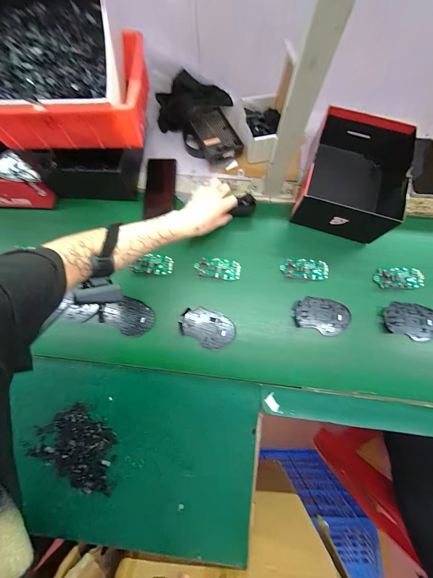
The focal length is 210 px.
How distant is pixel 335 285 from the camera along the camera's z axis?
46.8 cm

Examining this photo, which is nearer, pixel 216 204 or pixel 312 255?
pixel 216 204

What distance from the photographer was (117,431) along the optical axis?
0.412 m

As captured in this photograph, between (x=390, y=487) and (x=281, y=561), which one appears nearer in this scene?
(x=281, y=561)

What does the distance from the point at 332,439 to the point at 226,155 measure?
1248 mm

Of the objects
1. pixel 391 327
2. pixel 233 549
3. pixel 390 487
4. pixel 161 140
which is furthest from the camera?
pixel 390 487

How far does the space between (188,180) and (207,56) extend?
1.414 feet

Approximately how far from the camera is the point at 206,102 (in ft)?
1.678

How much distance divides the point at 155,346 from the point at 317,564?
46.8 cm

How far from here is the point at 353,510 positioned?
71.2 cm

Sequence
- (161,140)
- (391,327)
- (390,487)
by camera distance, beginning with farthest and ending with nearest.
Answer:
(390,487), (161,140), (391,327)

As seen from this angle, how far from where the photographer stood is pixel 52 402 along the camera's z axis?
16.43 inches

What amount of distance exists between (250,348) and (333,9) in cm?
47.3

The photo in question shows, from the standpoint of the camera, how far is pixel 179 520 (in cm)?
38.3

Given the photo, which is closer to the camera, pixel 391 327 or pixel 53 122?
pixel 53 122

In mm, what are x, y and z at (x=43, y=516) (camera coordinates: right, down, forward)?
(-311, 409, 385)

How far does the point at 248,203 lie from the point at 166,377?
40.6cm

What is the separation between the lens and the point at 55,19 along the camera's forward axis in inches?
13.87

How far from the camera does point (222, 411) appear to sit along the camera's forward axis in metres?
0.416

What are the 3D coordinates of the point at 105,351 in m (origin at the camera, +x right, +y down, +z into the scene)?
(-0.234, 0.132, 0.453)

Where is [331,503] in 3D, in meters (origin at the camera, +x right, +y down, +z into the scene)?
(0.401, 0.749, 0.750)

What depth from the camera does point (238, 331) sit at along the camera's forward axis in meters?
0.461

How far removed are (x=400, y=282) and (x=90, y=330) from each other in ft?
2.204
